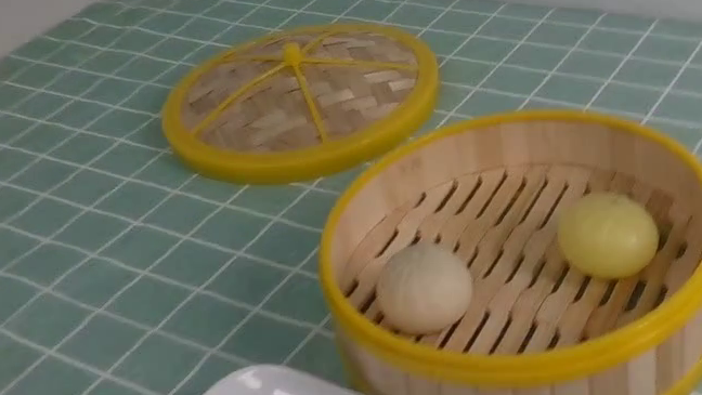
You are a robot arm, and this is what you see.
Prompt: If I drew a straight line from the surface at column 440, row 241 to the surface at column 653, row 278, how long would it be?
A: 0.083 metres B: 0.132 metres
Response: B

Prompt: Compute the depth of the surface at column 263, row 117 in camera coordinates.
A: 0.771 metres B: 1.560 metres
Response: A

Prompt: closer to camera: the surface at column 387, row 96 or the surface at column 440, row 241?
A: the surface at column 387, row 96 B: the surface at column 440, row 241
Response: B

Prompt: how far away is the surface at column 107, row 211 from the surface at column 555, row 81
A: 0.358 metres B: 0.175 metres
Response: A

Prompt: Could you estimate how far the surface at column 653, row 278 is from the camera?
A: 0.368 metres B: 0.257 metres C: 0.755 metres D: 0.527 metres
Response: D

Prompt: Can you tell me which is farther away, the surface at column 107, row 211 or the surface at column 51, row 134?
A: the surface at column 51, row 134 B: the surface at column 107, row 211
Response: A

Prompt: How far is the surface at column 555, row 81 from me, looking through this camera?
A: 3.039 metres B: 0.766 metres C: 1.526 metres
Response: B

